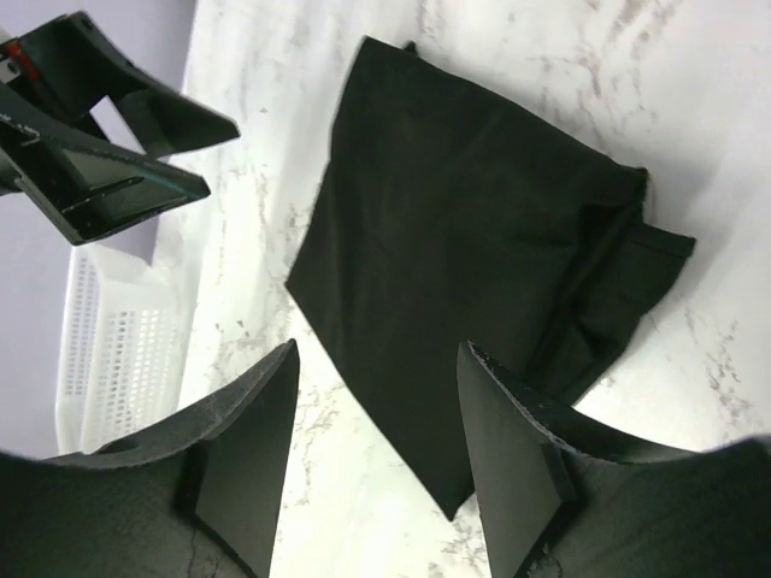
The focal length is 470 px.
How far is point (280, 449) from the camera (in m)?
0.122
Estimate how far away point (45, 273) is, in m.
0.735
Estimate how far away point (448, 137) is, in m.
0.279
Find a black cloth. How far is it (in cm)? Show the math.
Location: (466, 222)
Endpoints: (382, 432), (540, 120)
Size in pixels = sqrt((540 - 382)^2 + (432 - 120)^2) = 350 px
Real size ≈ 20.7 cm
Distance = focal length * real size / size in pixels = 470 * 20.7 / 350 = 27.8 cm
